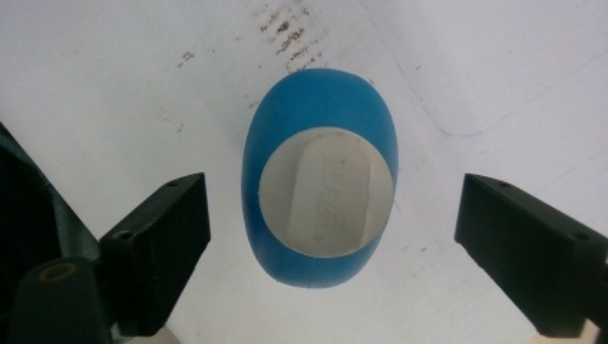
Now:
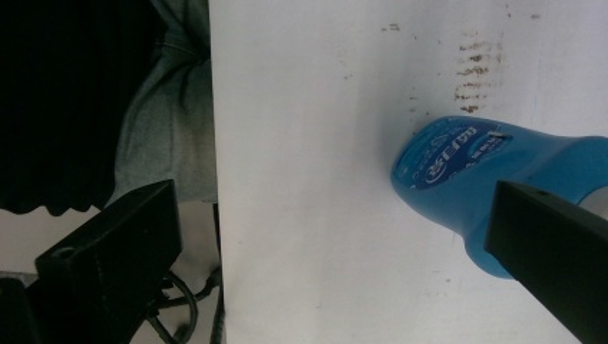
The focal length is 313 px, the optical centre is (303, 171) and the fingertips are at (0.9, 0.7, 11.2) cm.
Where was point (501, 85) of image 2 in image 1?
[327, 33]
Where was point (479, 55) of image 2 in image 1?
[284, 22]
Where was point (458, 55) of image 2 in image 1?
[264, 36]
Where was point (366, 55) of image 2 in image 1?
[182, 97]
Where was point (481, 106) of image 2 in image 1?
[323, 66]
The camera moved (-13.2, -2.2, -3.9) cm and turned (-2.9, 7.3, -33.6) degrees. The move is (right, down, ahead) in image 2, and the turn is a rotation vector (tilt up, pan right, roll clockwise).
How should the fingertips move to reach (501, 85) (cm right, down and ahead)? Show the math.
In image 1: (327, 33)
Lens distortion: small
With the camera's turn undone = (327, 33) rotated by (2.9, -7.3, 33.6) degrees = (367, 43)
Shift in x = 367 - 501 = -134 px
Pixels from centre = 367 - 303 = 64 px
Depth = (focal length * move right - pixels from centre * move ahead) / shift = (313 * (-13.2) - 64 * (-3.9)) / (-134) = (-4131.6 - (-249.6)) / (-134) = -3882 / (-134) = 29.0 cm
Right of the camera ≈ 18.5 cm
Down from the camera ≈ -8.1 cm
Offset = (right, down, depth) - fingertips = (18.5, -8.1, 29.0) - (0.9, 0.7, 11.2) = (17.6, -8.8, 17.8) cm
Between the fingers? no
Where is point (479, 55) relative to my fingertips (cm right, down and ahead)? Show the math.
In image 1: (284, 22)
Lens distortion: small
With the camera's turn undone = (284, 22) rotated by (2.9, -7.3, 33.6) degrees = (338, 7)
Shift in x = 338 - 479 = -141 px
Pixels from centre = 338 - 303 = 35 px
Depth = (focal length * move right - pixels from centre * move ahead) / shift = (313 * (-13.2) - 35 * (-3.9)) / (-141) = (-4131.6 - (-136.5)) / (-141) = -3995.1 / (-141) = 28.3 cm
Right of the camera ≈ 16.1 cm
Down from the camera ≈ -10.6 cm
Offset = (right, down, depth) - fingertips = (16.1, -10.6, 28.3) - (0.9, 0.7, 11.2) = (15.2, -11.3, 17.1) cm
Between the fingers? no
